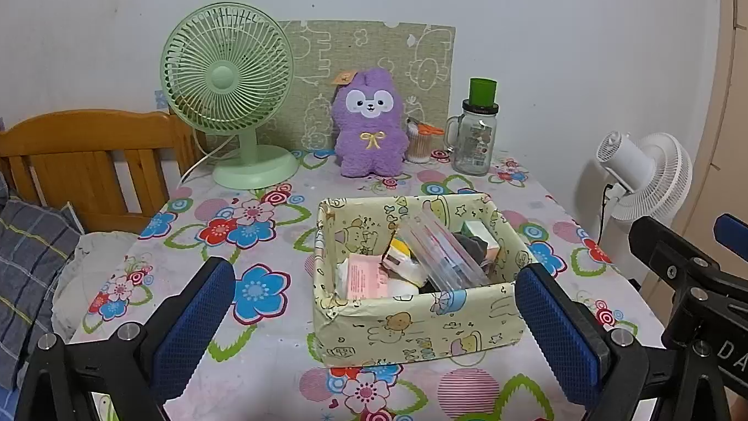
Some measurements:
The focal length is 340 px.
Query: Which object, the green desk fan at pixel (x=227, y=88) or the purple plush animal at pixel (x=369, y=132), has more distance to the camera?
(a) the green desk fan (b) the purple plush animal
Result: (b)
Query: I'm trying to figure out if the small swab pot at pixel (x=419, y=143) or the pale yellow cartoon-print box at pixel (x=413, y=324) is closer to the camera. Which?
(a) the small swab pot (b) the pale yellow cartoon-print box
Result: (b)
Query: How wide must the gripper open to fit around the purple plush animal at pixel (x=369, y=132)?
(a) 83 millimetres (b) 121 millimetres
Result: (b)
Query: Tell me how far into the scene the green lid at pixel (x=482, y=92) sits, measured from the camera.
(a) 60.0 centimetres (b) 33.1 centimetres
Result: (a)
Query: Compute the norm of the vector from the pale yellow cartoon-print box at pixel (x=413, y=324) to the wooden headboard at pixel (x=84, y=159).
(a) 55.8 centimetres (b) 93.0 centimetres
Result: (b)
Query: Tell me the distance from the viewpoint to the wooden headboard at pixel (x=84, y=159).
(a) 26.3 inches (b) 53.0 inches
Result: (a)
